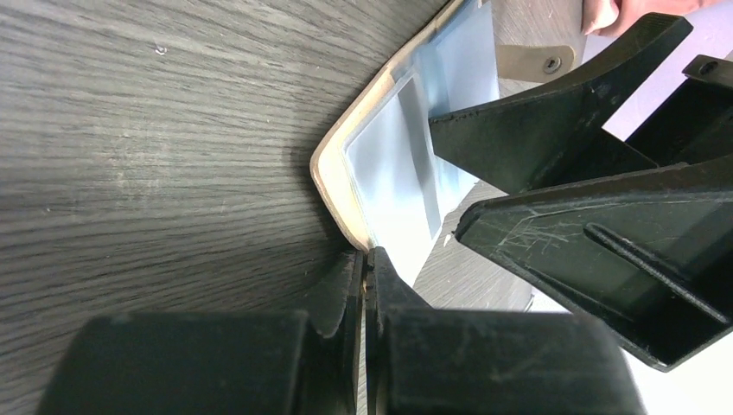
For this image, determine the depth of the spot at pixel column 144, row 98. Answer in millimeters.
Around 74 mm
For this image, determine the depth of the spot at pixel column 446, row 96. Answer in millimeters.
Around 173 mm
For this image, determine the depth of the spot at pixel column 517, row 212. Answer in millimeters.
Around 101 mm
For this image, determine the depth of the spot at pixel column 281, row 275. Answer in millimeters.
Around 119 mm
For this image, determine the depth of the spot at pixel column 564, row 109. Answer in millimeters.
Around 164 mm
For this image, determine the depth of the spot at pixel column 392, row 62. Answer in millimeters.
Around 139 mm
